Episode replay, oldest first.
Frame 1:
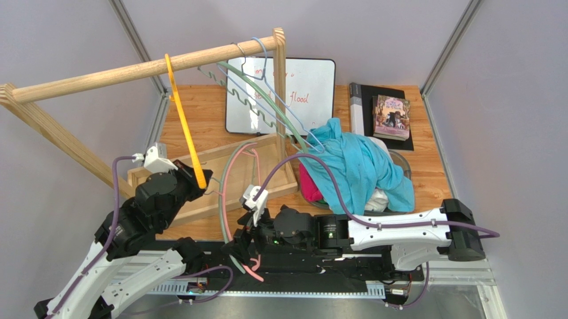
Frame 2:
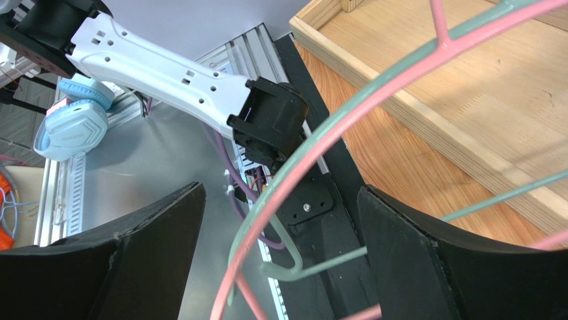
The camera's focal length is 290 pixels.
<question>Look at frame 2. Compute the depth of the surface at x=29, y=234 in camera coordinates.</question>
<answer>93.2 cm.</answer>
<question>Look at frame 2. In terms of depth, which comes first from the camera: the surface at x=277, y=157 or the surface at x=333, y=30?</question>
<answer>The surface at x=277, y=157.</answer>
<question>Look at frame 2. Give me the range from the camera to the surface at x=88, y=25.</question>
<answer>29.7 cm.</answer>
